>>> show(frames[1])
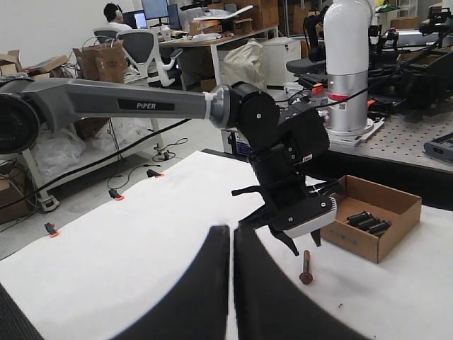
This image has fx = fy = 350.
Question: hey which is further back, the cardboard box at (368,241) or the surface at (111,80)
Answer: The surface at (111,80)

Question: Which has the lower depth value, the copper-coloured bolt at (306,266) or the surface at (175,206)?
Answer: The copper-coloured bolt at (306,266)

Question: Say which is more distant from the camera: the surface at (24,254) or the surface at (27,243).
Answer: The surface at (27,243)

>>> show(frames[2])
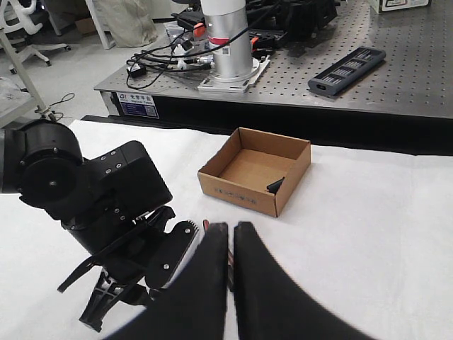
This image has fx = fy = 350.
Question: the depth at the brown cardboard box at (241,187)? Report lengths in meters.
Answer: 0.55 meters

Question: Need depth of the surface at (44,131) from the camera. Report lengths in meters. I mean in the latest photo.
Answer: 0.31 meters

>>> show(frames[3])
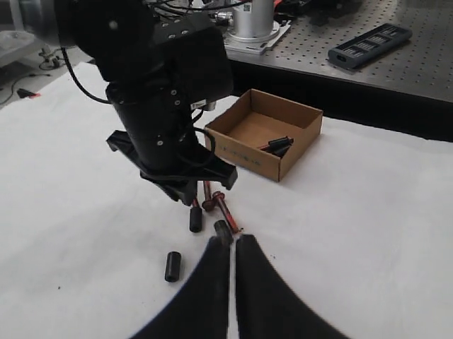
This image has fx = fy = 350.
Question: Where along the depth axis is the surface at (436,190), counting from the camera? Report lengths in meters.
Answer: 0.51 meters

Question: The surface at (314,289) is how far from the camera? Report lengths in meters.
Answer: 0.42 meters

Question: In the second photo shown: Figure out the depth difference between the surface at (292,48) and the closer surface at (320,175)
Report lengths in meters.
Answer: 0.29 meters

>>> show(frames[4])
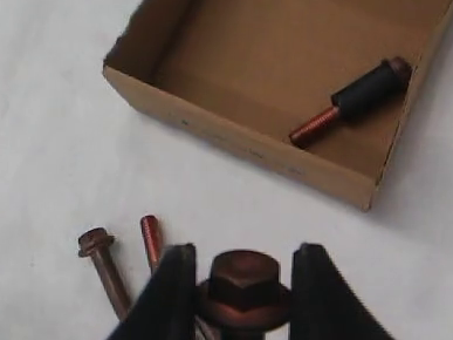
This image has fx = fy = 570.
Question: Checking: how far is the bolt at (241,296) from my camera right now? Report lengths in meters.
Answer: 0.10 meters

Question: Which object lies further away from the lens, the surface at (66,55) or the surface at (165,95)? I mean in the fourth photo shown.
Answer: The surface at (66,55)

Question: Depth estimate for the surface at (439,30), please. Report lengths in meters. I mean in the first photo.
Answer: 1.33 meters

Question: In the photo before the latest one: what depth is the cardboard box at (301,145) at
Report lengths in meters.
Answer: 0.56 meters

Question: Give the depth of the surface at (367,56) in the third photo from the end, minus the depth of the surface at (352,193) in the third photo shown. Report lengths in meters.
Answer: 0.24 meters

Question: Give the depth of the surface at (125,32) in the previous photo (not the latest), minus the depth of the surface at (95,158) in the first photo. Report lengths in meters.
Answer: -2.40 meters

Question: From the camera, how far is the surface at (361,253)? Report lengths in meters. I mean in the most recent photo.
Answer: 0.29 meters

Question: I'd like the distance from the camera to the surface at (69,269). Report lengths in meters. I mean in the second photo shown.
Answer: 0.54 meters

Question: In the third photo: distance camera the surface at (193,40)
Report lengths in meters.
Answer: 0.30 meters

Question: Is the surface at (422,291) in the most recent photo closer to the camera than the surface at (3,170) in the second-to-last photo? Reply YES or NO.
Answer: YES

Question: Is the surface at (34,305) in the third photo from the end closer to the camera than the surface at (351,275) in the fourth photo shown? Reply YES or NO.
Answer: NO

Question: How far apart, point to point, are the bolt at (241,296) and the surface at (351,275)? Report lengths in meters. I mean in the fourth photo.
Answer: 0.20 meters

